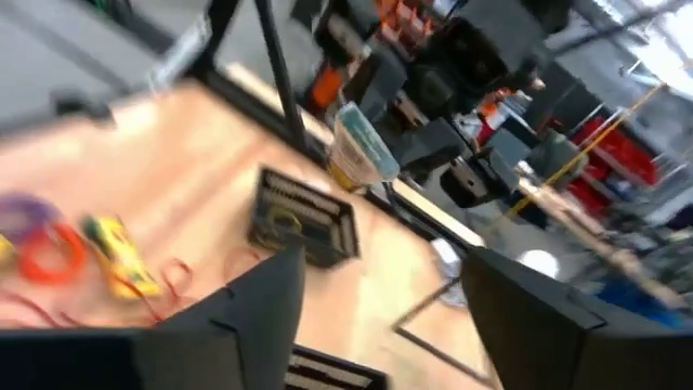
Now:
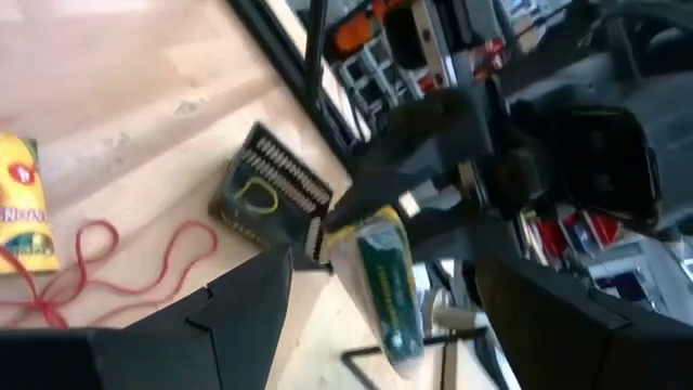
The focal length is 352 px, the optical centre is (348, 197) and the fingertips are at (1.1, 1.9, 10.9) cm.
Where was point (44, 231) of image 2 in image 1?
[145, 270]
